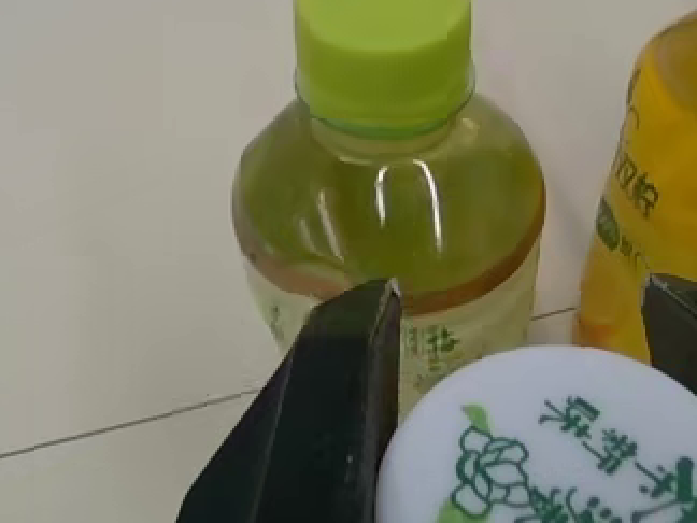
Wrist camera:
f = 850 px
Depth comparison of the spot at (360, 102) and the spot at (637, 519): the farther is the spot at (360, 102).
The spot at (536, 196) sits 6.3 in from the camera.
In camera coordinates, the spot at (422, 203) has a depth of 5.9 in.
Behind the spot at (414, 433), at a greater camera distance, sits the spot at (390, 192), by 3.1 in.
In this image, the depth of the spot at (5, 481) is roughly 10.3 in.
